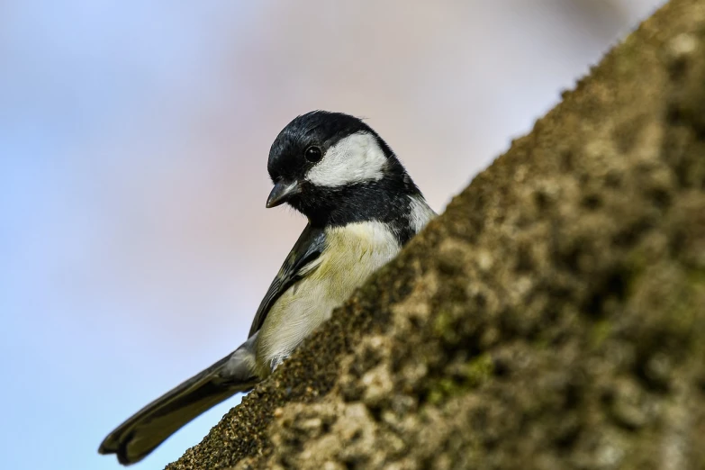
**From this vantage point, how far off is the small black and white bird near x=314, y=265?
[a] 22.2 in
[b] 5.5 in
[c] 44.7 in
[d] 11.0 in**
[d] 11.0 in

